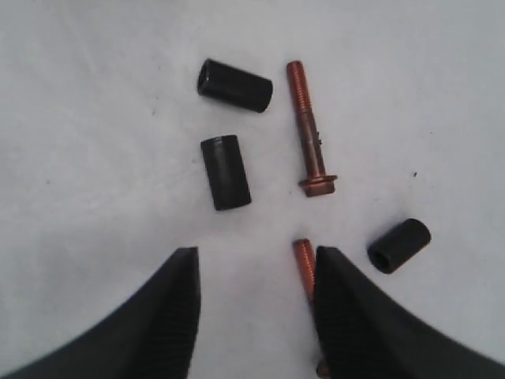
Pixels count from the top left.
Q1. Please estimate the real-world length of the black sleeve at pixel (226, 172), taking its longest visible dimension.
A1. About 3.2 centimetres

Q2. need width of the black sleeve at pixel (226, 172)
A2. About 1.7 centimetres

Q3. distance the black sleeve at pixel (226, 172) and the copper bolt at pixel (312, 130)
A3. About 5.2 centimetres

